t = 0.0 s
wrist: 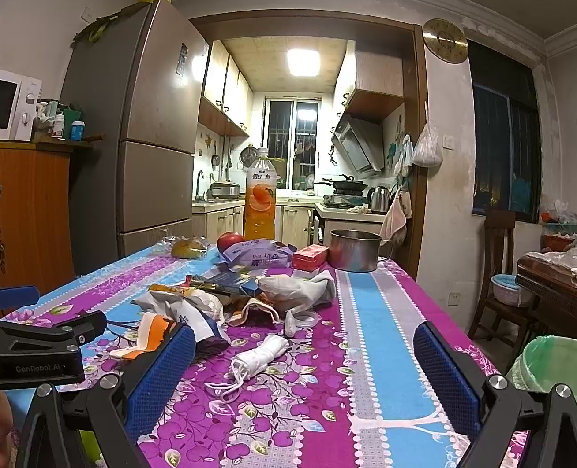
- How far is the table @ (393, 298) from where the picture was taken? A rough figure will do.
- Its depth is about 0.5 m.
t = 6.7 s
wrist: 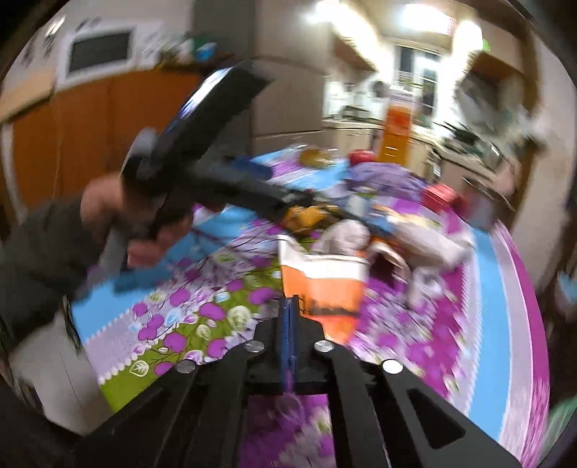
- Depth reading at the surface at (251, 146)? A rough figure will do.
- Close to 0.8 m.
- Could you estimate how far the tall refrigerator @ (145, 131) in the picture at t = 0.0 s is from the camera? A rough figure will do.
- 0.9 m, roughly.
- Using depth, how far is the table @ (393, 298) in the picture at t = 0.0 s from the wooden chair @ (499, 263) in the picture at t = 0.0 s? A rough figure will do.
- Estimated: 1.4 m.
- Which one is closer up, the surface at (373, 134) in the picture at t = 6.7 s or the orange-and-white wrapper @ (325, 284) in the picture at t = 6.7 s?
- The orange-and-white wrapper @ (325, 284) in the picture at t = 6.7 s is closer.
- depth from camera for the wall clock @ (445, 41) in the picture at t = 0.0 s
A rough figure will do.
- That's 1.2 m.
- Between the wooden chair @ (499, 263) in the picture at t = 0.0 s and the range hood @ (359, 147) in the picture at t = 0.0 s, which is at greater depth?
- The range hood is further away.
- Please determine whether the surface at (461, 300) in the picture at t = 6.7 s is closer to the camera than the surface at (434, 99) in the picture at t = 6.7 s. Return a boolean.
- True
